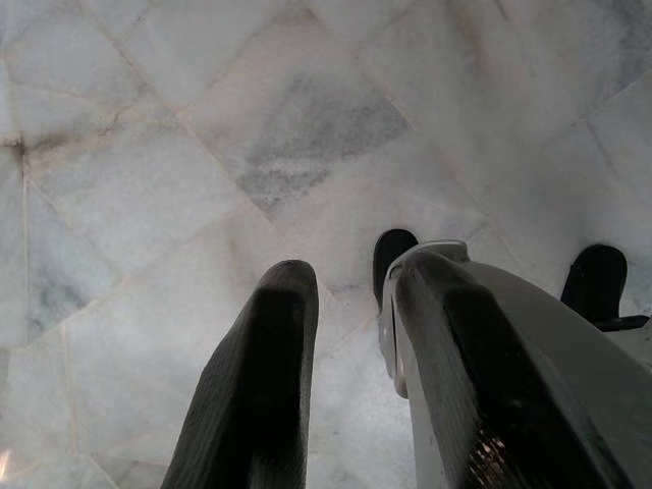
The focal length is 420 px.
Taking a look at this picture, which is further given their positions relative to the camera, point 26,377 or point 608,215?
point 26,377

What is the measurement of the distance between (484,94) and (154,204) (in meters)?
0.53

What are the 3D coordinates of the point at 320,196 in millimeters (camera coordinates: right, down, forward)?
(-15, -74, 635)

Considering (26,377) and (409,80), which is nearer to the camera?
(409,80)

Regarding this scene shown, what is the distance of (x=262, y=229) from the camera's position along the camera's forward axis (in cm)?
64.4

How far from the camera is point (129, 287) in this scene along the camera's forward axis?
0.67 m

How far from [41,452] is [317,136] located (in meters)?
0.70

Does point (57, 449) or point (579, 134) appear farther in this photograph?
point (57, 449)

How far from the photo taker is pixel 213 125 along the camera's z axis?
0.64 meters

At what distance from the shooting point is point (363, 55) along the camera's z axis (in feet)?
2.04

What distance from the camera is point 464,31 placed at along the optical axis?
61.3 centimetres

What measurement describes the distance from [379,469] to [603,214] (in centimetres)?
51.8

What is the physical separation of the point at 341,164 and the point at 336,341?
0.27 meters

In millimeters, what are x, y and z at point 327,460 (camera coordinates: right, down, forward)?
(-4, 344, 657)

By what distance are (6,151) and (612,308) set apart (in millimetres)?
971

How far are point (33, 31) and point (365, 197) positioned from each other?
587 mm

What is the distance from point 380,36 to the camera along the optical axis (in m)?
0.62

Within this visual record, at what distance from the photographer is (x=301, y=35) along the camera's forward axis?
2.046 ft

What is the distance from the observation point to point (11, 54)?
65.7 cm

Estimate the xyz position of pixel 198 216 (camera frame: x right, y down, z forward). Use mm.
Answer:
(-207, -44, 650)

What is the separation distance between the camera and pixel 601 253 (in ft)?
2.01
